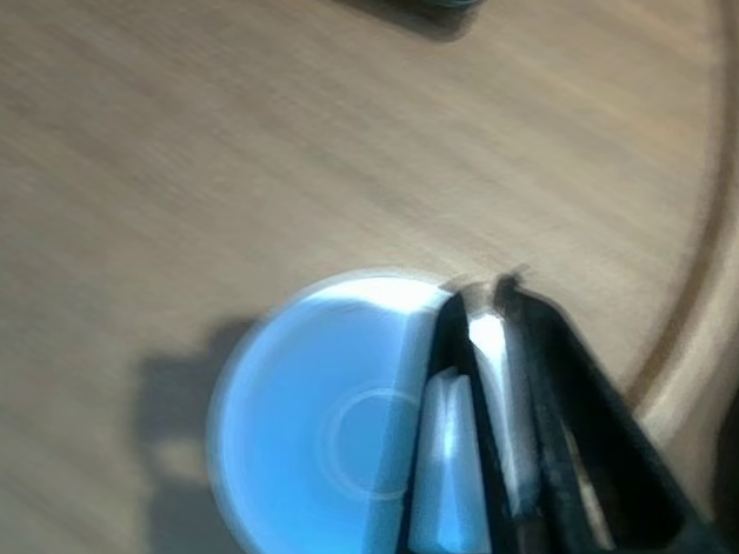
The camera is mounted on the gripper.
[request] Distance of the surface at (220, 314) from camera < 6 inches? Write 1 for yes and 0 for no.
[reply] 0
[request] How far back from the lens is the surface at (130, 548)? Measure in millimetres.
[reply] 259 millimetres
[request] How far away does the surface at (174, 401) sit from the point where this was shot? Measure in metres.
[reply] 0.26 metres
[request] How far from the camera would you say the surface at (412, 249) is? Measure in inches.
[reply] 11 inches
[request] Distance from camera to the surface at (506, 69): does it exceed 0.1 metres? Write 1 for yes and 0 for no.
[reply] 1
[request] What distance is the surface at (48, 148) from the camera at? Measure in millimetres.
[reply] 271 millimetres
